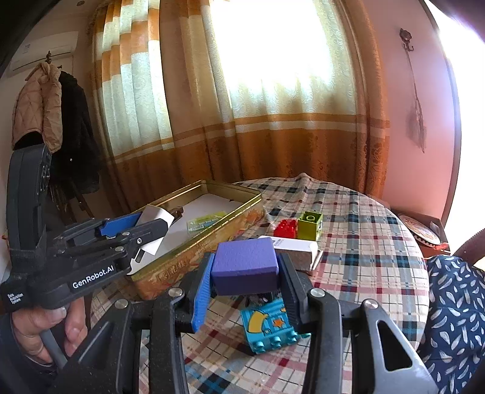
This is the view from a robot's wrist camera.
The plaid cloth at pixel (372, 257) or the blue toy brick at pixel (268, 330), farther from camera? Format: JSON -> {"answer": "plaid cloth"}
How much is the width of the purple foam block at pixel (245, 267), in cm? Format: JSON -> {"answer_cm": 4}
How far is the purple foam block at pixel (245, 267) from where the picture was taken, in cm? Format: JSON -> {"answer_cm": 10}
